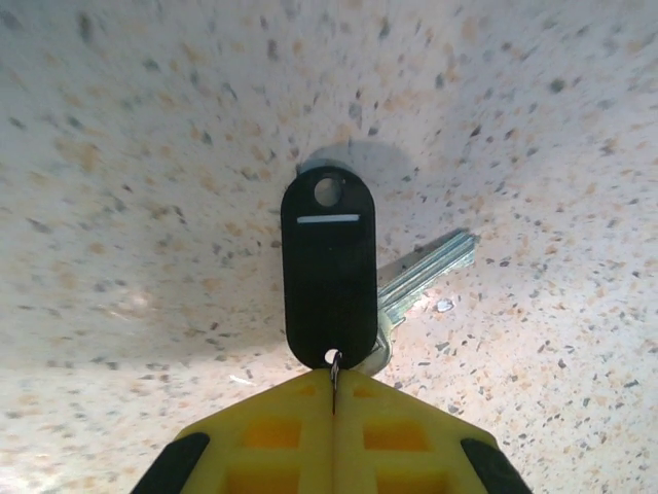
Less than 0.1 meters from the camera: is that where the spot at 220,25 is? (Y/N)
Y
Estimate depth: the spot at 635,398.
0.142 meters
How far away does the blade seen at 427,270 sit from the point where this was shot?
0.107 meters
The spot at 606,271 or the spot at 538,94: which one is farther away from the camera?
the spot at 606,271
What's the straight distance from the worktop seen at 123,206 over to the blade seen at 427,270?
0.075 meters
What's the depth of the black key seen at 329,268 in this frame?
0.094 meters
Work out how far the worktop seen at 123,206 is from the camera's viewpoint.
0.087 meters
Let me know the depth of the spot at 270,217.
0.094 meters
